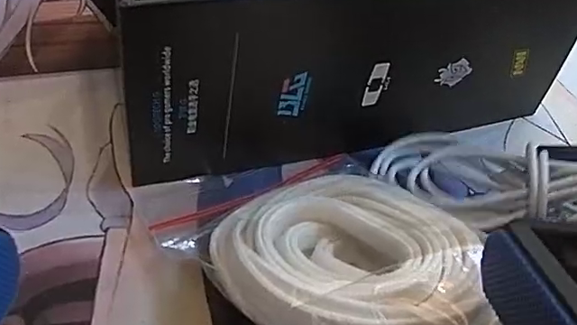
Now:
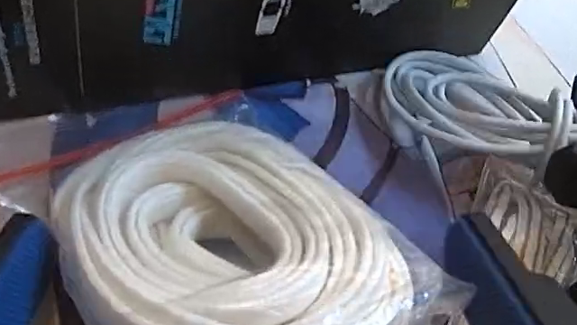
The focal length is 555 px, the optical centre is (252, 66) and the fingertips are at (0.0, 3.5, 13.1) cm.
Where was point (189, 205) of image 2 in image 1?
[324, 237]
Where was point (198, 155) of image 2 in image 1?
[328, 198]
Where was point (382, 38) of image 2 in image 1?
[456, 105]
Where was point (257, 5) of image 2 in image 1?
[364, 83]
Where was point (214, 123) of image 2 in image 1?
[332, 176]
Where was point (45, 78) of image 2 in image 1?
[195, 146]
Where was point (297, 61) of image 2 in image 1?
[387, 128]
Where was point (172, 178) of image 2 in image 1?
[307, 218]
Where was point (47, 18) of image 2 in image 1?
[204, 97]
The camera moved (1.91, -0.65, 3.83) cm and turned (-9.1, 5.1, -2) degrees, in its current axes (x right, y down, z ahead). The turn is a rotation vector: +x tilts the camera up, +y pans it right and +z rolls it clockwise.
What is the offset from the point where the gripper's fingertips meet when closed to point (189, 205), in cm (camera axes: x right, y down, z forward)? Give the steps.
Match in image 1: (324, 237)
Lens distortion: small
Without the rotation = (324, 237) rotated by (9.1, -5.1, 2) degrees = (268, 145)
Parallax in x = 268 - 189 = 79 px
Pixels from centre = 268 - 252 = 16 px
Depth = (focal length × move right - pixels from centre × move ahead) / parallax = (555 × 1.91 - 16 × 3.83) / 79 = (1060.05 - 61.28) / 79 = 998.77 / 79 = 12.6 cm
Right of the camera = (x - centre x) × depth / focal length = (189 - 252) × 12.6 / 555 = -1.4 cm
Down from the camera = (y - centre y) × depth / focal length = (205 - 66) × 12.6 / 555 = 3.2 cm
From the fingertips = (right, down, depth) - fingertips = (-1.4, 3.2, 12.6) - (0.0, 3.5, 13.1) = (-1.4, -0.3, -0.5) cm
Between the fingers? yes
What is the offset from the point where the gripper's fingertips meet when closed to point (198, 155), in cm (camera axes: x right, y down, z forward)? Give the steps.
Match in image 1: (328, 198)
Lens distortion: small
Without the rotation = (328, 198) rotated by (9.1, -5.1, 2) degrees = (274, 108)
Parallax in x = 274 - 198 = 76 px
Pixels from centre = 274 - 252 = 22 px
Depth = (focal length × move right - pixels from centre × move ahead) / parallax = (555 × 1.91 - 22 × 3.83) / 76 = (1060.05 - 84.26) / 76 = 975.79 / 76 = 12.8 cm
Right of the camera = (x - centre x) × depth / focal length = (198 - 252) × 12.8 / 555 = -1.2 cm
Down from the camera = (y - centre y) × depth / focal length = (155 - 66) × 12.8 / 555 = 2.1 cm
From the fingertips = (right, down, depth) - fingertips = (-1.2, 2.1, 12.8) - (0.0, 3.5, 13.1) = (-1.2, -1.4, -0.3) cm
Between the fingers? maybe
